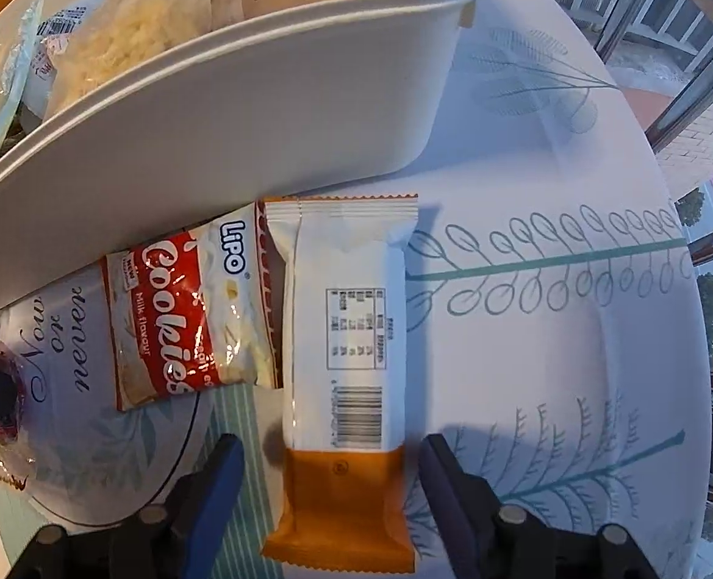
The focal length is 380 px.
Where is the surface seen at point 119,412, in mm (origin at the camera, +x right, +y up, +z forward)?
(-107, -52, 136)

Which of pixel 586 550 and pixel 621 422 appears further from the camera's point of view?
pixel 621 422

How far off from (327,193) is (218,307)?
0.200ft

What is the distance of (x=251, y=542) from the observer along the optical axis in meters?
0.119

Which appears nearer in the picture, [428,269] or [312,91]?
[312,91]

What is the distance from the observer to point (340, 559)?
0.097 metres

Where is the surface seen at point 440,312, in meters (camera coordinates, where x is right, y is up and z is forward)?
(0.030, -0.008, 0.131)

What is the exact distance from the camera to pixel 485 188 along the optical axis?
139 millimetres

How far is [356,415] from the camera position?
107mm

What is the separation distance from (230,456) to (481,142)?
5.95 inches

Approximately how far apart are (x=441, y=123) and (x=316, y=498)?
0.152 meters

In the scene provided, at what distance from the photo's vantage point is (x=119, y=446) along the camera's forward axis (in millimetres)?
133

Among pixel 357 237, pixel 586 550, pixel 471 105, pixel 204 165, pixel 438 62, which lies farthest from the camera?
pixel 471 105

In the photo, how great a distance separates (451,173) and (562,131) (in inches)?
2.48

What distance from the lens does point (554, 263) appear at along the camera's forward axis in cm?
13.1

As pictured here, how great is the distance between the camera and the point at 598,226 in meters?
0.132

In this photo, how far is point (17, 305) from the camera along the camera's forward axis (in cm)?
15.6

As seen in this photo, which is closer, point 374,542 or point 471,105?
point 374,542

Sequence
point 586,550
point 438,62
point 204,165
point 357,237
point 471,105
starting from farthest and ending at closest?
point 471,105 → point 357,237 → point 204,165 → point 438,62 → point 586,550

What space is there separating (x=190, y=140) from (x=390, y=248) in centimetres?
7.1

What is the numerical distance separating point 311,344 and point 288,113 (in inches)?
2.67

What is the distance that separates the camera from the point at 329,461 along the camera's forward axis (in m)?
0.104

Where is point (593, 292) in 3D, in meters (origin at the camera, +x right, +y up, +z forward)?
(0.094, 0.002, 0.127)
